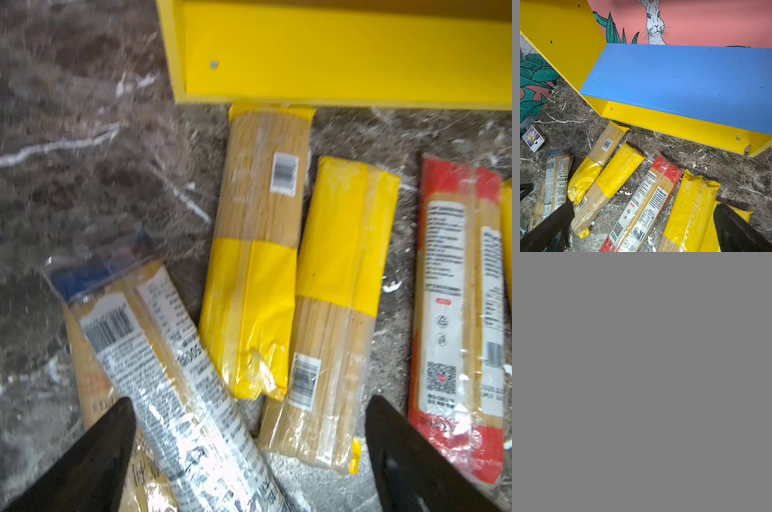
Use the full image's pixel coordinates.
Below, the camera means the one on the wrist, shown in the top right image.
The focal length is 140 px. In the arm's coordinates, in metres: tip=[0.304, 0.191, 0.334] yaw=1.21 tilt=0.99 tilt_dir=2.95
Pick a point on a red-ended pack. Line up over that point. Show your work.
Red-ended pack: pixel (645, 203)
Where the gripper would land: (673, 212)
Gap right in the image: about -0.067 m
Gap up in the image: about 0.019 m
Image right, in the arm's axes = (cos(yaw), sin(yaw)) = (cos(1.21), sin(1.21)) = (0.353, 0.936)
Image up, in the arm's axes = (-sin(yaw), cos(yaw)) = (-0.936, 0.353)
Move = gap right * image right + gap up * image up = -0.067 * (0.353, 0.936) + 0.019 * (-0.936, 0.353) = (-0.041, -0.056) m
New position = tip + move = (0.304, 0.191) + (-0.041, -0.056) = (0.263, 0.135) m
Distance to move = sqrt((-0.041)^2 + (-0.056)^2) = 0.069 m
Lined up before moving (within 0.02 m)? 0.069 >= 0.02, so no
